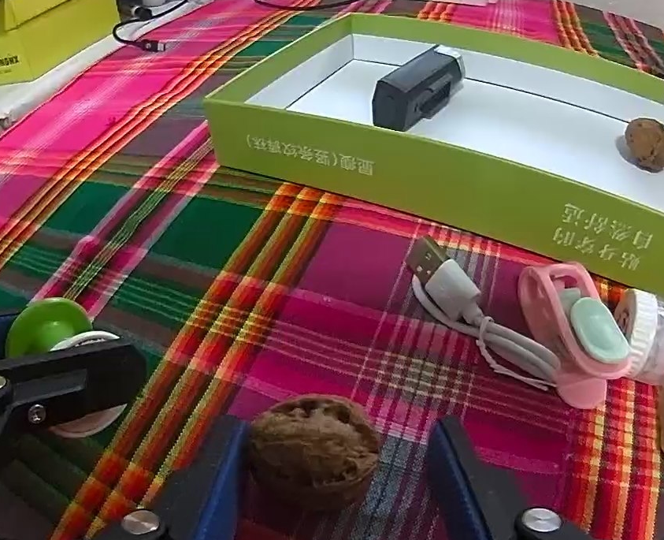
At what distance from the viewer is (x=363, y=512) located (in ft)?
0.36

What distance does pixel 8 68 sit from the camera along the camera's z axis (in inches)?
15.34

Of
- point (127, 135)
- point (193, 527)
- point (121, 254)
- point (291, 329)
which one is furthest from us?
point (127, 135)

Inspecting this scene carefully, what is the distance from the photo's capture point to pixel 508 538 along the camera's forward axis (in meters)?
0.07

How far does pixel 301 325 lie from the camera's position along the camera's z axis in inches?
6.10

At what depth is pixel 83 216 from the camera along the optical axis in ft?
0.69

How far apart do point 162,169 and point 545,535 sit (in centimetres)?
22.5

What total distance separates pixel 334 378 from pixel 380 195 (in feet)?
0.26

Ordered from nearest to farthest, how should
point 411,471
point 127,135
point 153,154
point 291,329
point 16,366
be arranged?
point 16,366 < point 411,471 < point 291,329 < point 153,154 < point 127,135

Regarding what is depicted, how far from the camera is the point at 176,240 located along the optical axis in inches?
7.50

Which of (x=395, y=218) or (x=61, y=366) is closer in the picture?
(x=61, y=366)

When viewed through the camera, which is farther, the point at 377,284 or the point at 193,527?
the point at 377,284

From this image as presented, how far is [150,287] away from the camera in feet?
0.57

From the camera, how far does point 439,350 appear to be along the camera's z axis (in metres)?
0.14

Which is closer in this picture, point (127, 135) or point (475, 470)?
point (475, 470)

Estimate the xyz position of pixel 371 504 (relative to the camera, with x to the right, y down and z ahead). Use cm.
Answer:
(1.0, 5.9, 11.2)

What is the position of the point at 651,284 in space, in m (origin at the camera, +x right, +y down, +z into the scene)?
(0.115, 0.003, 0.147)

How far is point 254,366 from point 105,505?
62mm

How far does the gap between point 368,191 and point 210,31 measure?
301 millimetres

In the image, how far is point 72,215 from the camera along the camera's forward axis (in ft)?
0.69

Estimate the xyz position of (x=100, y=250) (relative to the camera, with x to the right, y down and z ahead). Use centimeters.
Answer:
(-9.9, -1.0, 19.1)

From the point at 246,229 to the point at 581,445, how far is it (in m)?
0.14

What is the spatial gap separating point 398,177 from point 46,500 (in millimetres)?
162
